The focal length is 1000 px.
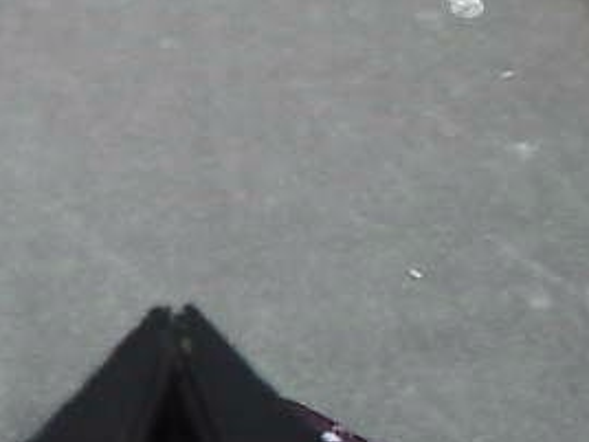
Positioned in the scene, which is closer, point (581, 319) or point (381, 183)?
point (581, 319)

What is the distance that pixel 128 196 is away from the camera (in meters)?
0.338

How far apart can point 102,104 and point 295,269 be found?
0.118 meters

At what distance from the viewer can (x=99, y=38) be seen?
1.386ft

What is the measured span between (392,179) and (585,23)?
14.9 cm

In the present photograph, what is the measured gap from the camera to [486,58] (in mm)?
421

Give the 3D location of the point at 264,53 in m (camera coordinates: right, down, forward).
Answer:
(-0.012, -0.070, 0.417)

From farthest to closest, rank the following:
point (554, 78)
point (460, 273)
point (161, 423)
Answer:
1. point (554, 78)
2. point (460, 273)
3. point (161, 423)

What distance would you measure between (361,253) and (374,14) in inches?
6.48

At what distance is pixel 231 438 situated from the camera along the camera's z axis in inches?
3.74

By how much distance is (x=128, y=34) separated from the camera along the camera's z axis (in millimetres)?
427

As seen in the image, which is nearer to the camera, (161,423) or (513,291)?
(161,423)

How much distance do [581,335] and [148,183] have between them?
0.477 feet

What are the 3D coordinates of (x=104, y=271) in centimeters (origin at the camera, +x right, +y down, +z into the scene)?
(-5.9, 1.6, 30.9)

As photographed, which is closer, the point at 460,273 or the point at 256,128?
the point at 460,273

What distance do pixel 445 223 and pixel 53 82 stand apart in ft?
0.546

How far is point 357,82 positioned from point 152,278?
0.138 metres

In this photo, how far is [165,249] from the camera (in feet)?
1.045

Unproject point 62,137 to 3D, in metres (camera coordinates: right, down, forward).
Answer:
(-0.086, -0.031, 0.364)

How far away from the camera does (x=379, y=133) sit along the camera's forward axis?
37.4cm

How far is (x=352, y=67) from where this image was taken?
41.1 centimetres

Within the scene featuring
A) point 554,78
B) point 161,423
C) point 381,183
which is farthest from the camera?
point 554,78

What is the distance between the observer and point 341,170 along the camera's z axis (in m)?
0.356
